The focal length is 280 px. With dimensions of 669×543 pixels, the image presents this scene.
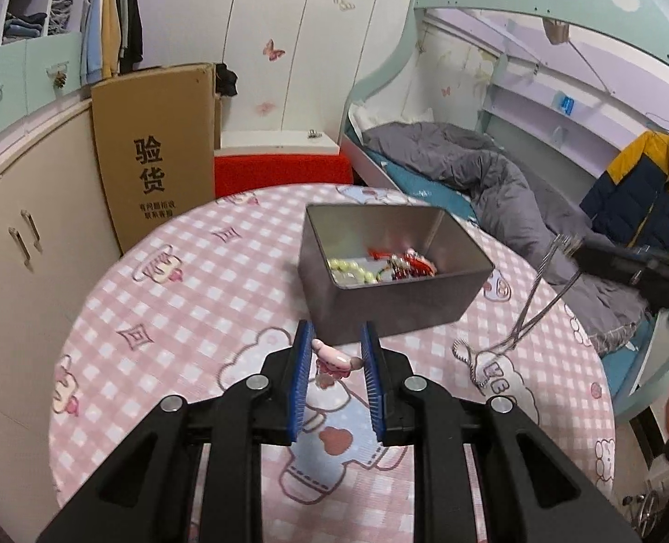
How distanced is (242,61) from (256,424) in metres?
1.68

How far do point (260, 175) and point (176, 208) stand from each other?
512 mm

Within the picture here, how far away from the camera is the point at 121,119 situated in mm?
639

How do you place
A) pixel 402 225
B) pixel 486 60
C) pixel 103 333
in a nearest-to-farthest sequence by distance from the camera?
1. pixel 103 333
2. pixel 402 225
3. pixel 486 60

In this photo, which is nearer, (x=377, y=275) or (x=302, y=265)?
(x=302, y=265)

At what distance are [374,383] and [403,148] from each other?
1418mm

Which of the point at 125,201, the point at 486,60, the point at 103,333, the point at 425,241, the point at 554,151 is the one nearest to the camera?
the point at 103,333

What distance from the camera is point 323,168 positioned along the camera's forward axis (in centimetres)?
144.2

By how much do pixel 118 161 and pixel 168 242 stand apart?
32.88 inches

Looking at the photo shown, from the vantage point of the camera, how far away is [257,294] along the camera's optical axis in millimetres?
236

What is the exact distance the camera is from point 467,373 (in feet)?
0.69

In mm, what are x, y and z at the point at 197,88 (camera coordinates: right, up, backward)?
(-435, 571, -685)

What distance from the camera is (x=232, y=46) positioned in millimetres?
1086

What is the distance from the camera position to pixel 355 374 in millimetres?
198

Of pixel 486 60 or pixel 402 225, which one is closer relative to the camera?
pixel 402 225

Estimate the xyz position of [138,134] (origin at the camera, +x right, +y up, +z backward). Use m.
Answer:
(-0.659, 0.448, -0.705)

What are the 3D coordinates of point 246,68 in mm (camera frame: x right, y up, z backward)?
(-488, 1100, -1210)

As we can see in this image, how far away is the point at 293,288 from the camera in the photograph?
0.25m

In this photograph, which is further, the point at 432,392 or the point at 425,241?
the point at 425,241

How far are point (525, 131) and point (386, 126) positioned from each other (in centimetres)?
108.0

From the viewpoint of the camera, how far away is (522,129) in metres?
1.47

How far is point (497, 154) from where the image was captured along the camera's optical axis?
99.4 centimetres

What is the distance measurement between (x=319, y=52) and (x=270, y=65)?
28.8 cm
